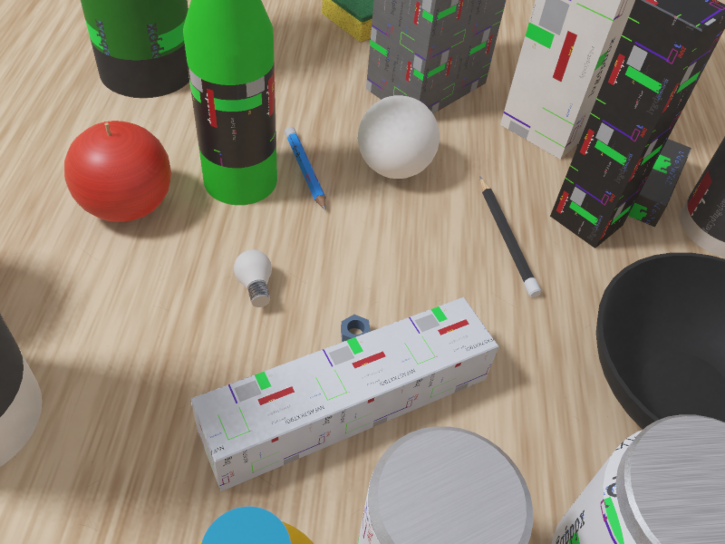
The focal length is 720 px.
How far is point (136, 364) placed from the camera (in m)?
0.472

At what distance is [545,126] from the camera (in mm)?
624

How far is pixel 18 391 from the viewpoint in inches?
16.18

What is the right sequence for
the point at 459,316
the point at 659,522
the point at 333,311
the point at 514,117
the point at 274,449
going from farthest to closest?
1. the point at 514,117
2. the point at 333,311
3. the point at 459,316
4. the point at 274,449
5. the point at 659,522

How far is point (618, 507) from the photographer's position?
0.328 meters

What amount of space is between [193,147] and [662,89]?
36.9 cm

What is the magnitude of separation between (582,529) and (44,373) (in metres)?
0.339

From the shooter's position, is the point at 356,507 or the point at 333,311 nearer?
the point at 356,507

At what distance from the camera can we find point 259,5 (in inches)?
18.31

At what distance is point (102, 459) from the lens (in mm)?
430

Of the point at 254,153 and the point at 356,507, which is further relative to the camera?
the point at 254,153

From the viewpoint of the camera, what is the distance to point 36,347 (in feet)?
1.559

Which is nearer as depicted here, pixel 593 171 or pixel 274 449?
pixel 274 449

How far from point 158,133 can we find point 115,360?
0.229 metres

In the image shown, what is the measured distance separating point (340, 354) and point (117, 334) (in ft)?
0.525

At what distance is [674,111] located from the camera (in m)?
0.484

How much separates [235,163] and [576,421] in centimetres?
30.3

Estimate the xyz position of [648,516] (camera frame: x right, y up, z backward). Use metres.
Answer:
(0.124, -0.106, -0.311)

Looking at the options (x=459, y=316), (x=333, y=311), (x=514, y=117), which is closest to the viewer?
(x=459, y=316)

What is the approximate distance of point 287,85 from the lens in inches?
26.49

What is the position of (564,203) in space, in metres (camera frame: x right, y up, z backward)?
(0.160, 0.054, -0.568)

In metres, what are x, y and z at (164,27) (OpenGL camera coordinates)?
(-0.167, 0.206, -0.604)

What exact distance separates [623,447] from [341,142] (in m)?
0.371
